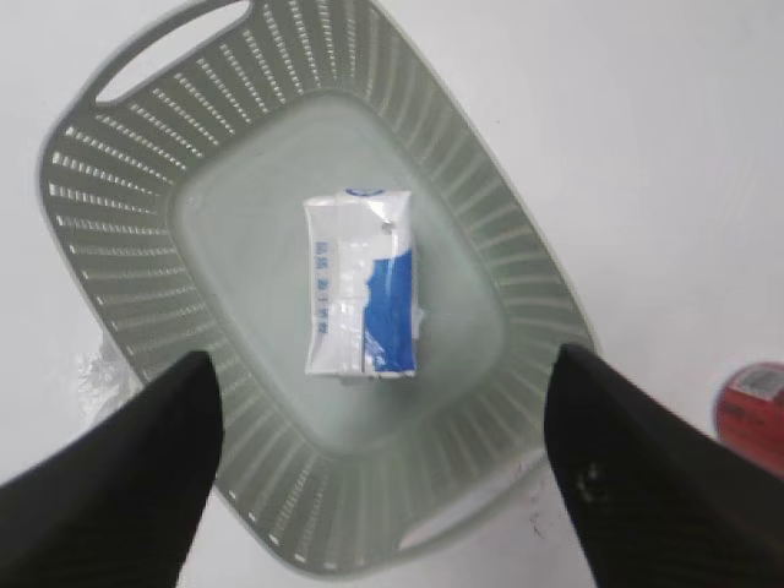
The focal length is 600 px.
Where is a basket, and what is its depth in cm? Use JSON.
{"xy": [175, 184], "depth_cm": 32.0}
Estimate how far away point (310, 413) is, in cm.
31.7
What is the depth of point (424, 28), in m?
0.315
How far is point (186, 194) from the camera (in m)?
0.321
